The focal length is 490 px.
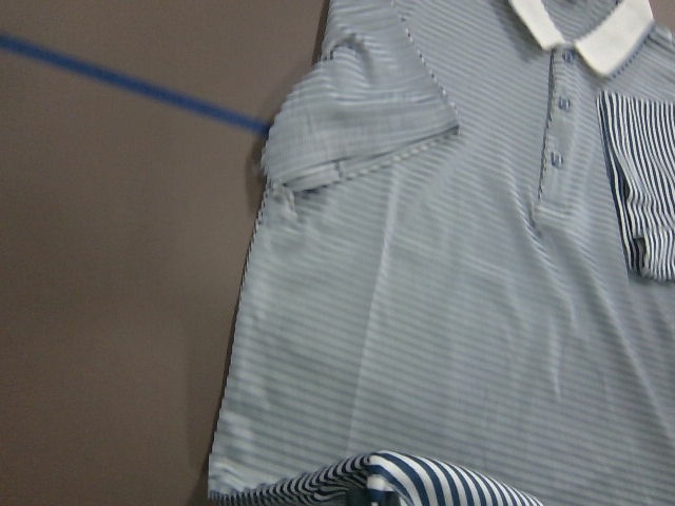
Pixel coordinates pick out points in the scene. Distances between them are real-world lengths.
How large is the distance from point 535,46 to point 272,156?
26.9 cm

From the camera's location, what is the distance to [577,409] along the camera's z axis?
1.200ft

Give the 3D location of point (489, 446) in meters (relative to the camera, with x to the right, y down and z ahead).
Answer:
(0.105, 0.132, 0.339)

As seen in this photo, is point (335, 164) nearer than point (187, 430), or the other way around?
point (187, 430)

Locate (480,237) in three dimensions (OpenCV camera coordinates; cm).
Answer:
(10.9, -1.4, 37.6)

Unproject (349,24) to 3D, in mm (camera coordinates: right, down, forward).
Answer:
(9, -182, 387)

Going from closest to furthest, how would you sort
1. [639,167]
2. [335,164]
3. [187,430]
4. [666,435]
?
[187,430]
[335,164]
[666,435]
[639,167]

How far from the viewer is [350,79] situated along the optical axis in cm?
37.6

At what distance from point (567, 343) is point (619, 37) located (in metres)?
0.309

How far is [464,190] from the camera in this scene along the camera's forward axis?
0.381 m

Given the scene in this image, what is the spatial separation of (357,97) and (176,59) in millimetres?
132

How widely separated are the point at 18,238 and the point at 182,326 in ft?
0.357

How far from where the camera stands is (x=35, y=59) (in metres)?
0.315

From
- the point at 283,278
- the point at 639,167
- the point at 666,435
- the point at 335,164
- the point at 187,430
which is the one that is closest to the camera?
the point at 187,430

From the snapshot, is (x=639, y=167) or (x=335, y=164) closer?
(x=335, y=164)

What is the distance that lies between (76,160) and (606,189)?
414 millimetres

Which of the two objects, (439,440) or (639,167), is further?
(639,167)

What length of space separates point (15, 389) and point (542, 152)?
411mm

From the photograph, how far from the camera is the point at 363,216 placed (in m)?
0.355

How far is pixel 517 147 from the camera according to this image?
40.4 cm

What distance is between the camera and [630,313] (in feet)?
1.308

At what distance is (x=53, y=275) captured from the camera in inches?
11.48

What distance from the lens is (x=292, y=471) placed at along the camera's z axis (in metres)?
0.303
